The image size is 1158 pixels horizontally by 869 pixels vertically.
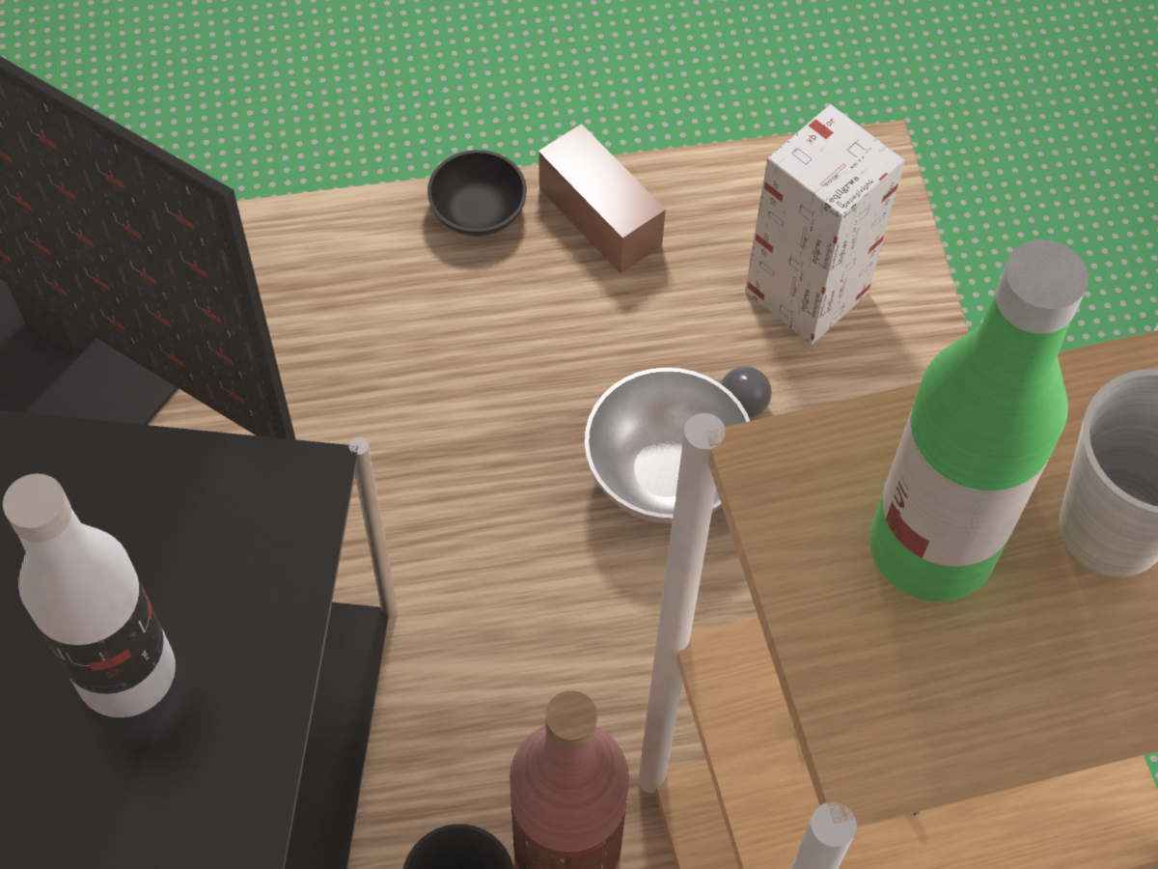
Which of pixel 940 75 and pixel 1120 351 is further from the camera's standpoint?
pixel 940 75

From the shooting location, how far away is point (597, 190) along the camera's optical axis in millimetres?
1579

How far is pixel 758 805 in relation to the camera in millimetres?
1101

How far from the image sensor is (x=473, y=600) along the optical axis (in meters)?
1.46

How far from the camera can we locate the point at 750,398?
150.6 cm

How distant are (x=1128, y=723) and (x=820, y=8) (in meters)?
1.92

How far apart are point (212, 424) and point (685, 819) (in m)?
0.50

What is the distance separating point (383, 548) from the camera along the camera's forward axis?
134.7cm

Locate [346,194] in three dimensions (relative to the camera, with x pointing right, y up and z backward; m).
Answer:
(-0.201, 0.208, -1.639)

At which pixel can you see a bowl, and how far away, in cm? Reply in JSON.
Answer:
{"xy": [477, 192], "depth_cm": 163.7}

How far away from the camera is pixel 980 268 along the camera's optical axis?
2423mm

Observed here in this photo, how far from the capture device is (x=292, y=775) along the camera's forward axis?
1.11 m

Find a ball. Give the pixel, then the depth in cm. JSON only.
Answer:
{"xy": [749, 389], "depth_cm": 150.6}

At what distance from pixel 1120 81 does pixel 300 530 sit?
1739 mm

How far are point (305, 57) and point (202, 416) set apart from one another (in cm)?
115.1

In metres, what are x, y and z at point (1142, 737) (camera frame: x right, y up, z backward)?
(0.252, -0.135, -0.848)

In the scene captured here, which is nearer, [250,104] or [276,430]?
[276,430]

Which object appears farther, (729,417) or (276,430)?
(729,417)

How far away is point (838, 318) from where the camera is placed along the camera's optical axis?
1.58 metres
